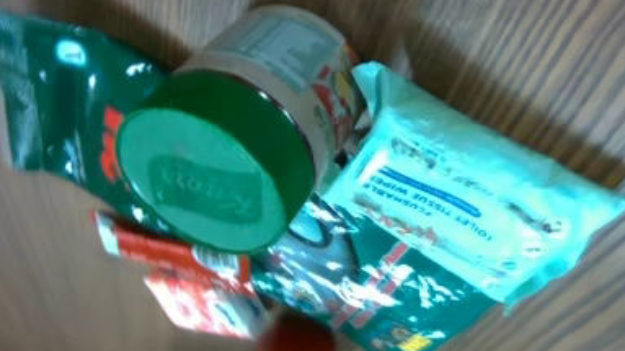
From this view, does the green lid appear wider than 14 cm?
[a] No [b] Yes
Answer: [a] No
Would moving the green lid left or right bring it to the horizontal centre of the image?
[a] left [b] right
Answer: [b] right
